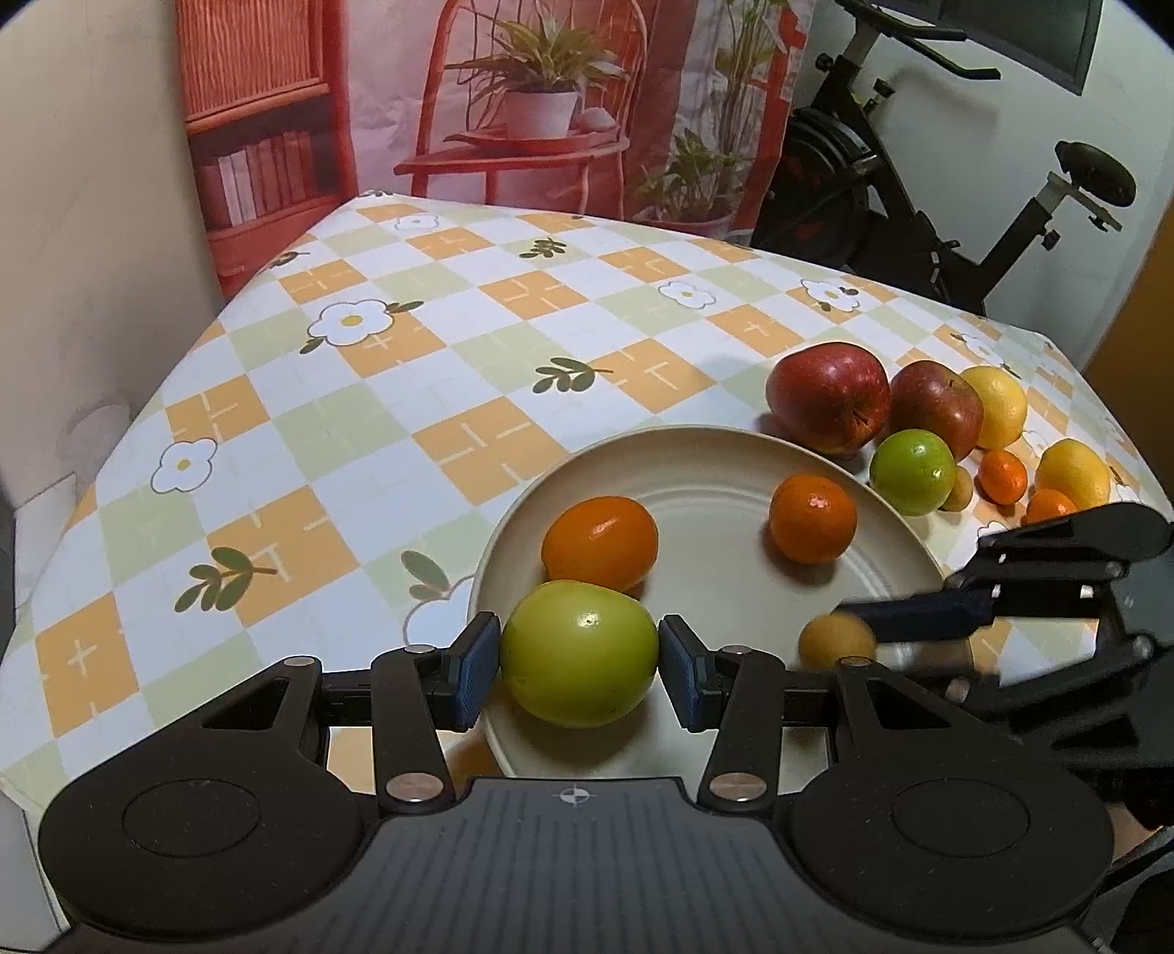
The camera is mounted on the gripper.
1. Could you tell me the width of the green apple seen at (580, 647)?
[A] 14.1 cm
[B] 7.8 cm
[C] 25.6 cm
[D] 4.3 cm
D
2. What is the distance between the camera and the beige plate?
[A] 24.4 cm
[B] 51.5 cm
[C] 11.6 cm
A
